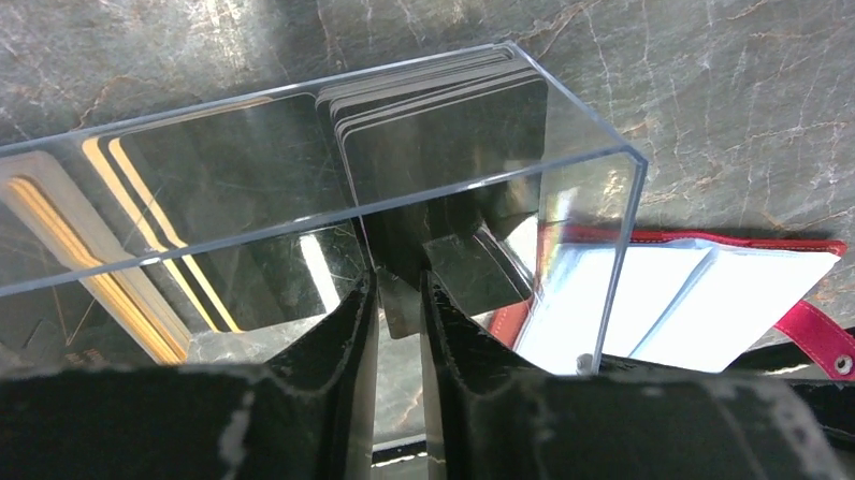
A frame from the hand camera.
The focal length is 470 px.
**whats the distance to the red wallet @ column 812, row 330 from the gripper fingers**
Distance from the claw tips to the red wallet @ column 812, row 330 is estimated at 8.9 in.

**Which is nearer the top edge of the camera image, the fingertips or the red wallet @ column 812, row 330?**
The fingertips are closer to the top edge than the red wallet @ column 812, row 330.

